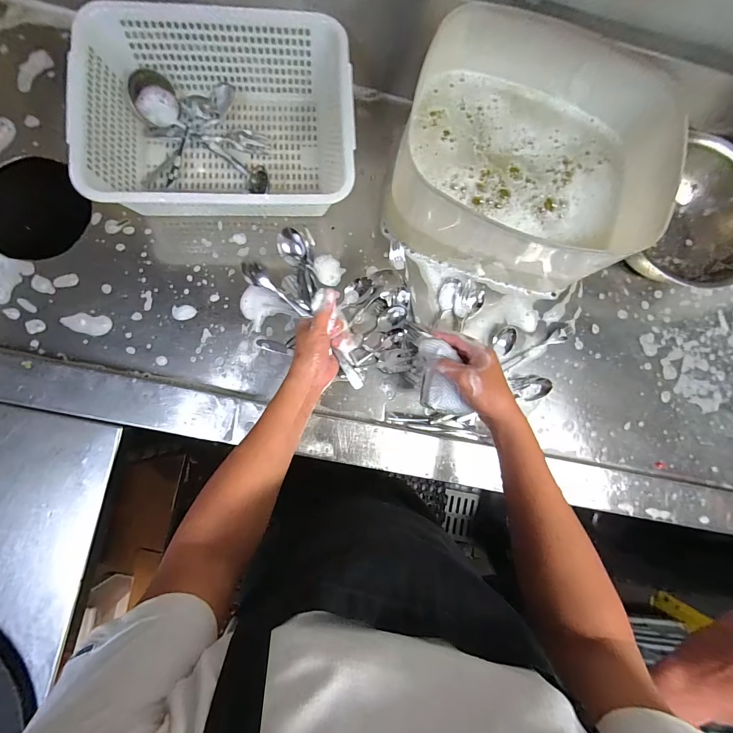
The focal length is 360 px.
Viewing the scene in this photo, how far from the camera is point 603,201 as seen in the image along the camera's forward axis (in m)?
0.62

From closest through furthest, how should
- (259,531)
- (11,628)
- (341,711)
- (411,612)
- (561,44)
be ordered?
1. (341,711)
2. (411,612)
3. (259,531)
4. (11,628)
5. (561,44)

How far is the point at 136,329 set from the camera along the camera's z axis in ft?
1.88

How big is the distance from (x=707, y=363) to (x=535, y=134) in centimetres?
53.9

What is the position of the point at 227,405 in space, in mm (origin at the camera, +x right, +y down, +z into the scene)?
(-226, 64, 561)

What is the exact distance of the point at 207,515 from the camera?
36.5 cm

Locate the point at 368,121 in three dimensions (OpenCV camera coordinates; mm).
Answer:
(0, -420, 632)

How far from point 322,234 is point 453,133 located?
0.859 feet

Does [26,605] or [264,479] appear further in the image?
[26,605]

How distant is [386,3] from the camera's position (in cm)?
63.4

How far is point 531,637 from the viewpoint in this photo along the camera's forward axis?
29.2 centimetres

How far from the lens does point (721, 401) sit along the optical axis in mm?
704

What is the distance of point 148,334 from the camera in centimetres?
57.4

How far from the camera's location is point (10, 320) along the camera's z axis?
21.49 inches

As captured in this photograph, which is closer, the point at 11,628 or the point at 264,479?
the point at 264,479

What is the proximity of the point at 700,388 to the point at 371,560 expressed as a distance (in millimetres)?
747

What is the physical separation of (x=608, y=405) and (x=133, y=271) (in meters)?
0.86

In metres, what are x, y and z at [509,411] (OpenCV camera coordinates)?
(0.176, 0.058, 0.449)

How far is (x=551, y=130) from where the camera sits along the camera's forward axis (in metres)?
0.62

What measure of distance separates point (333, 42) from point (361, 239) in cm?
29.2

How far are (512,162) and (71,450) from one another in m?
0.83

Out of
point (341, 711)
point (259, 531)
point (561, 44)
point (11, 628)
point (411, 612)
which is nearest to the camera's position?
point (341, 711)
